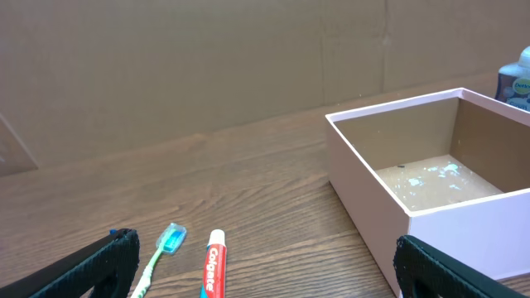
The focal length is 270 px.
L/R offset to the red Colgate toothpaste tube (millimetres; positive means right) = -54
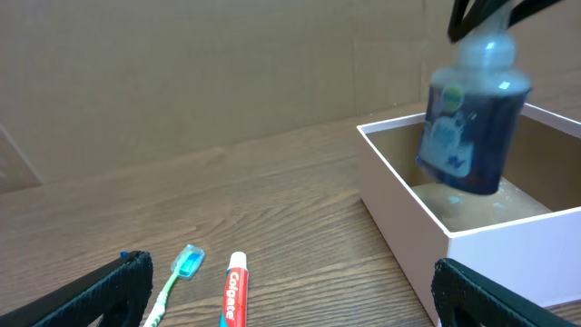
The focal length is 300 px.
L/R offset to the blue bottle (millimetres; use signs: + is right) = +139
